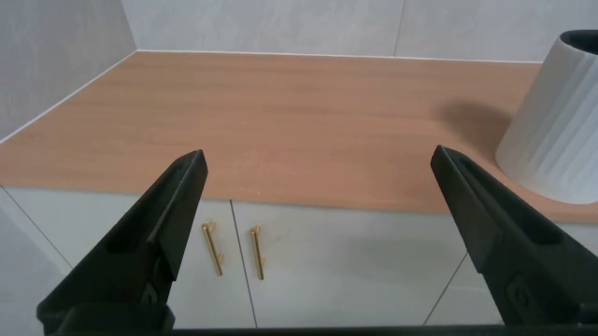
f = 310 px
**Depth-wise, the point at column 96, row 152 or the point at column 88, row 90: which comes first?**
The point at column 96, row 152

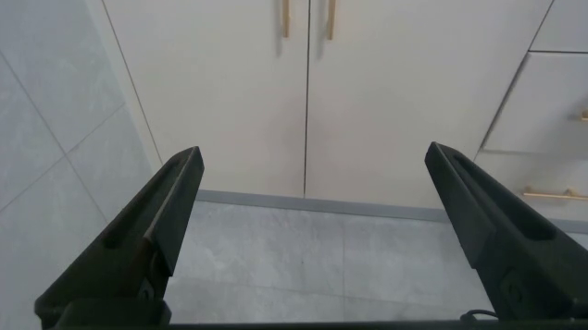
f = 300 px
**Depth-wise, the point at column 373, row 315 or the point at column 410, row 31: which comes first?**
The point at column 410, row 31

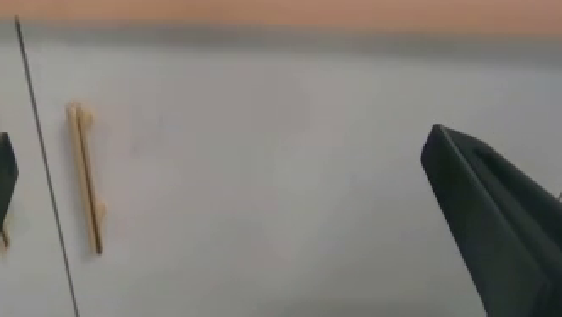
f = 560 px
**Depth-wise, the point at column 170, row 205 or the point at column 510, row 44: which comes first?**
The point at column 510, row 44

